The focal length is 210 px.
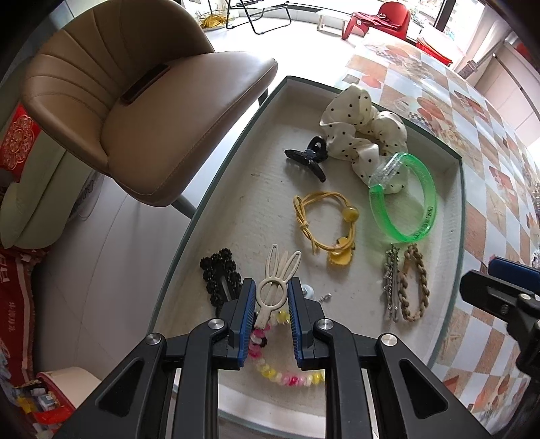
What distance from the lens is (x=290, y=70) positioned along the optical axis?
3.250 ft

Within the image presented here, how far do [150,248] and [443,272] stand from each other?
91.0cm

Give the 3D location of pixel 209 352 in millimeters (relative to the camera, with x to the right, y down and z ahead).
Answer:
(-23, 44, 63)

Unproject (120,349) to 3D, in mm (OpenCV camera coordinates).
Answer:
(-707, 552, 662)

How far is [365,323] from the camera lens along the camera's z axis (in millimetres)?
144

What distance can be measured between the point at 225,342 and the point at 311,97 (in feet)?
0.720

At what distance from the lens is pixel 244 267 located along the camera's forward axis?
15.8 centimetres

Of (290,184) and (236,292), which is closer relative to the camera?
(236,292)

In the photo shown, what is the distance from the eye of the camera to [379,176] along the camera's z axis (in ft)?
0.468

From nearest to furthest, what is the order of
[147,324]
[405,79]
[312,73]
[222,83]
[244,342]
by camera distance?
[244,342]
[405,79]
[222,83]
[147,324]
[312,73]

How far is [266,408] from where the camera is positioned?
126 mm

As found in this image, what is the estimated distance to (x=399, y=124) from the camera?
0.143 m

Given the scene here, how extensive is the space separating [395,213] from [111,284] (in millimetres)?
1061

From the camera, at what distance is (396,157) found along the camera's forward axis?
141 mm

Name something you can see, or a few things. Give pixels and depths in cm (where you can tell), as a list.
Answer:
- shallow white tray (235, 148): 15.1 cm
- cream rabbit-shaped hair clip (273, 290): 12.6 cm
- black flower clip (219, 274): 15.4 cm
- tan padded chair (152, 101): 38.4 cm
- small white earring (308, 290)

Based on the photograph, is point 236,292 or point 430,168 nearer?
point 236,292

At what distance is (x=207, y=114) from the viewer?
359 mm

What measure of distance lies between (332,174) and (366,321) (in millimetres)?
128
